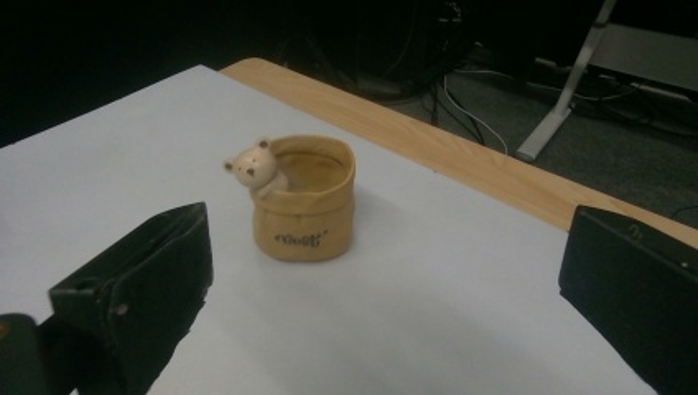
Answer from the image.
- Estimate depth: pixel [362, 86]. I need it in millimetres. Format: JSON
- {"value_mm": 1718}
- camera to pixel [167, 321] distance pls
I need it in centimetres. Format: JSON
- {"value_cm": 7}
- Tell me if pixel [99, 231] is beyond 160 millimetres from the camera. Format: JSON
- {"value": true}
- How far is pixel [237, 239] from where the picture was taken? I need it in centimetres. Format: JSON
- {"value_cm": 30}
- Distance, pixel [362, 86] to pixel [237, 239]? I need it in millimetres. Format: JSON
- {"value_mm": 1533}
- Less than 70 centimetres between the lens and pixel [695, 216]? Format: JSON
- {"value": false}
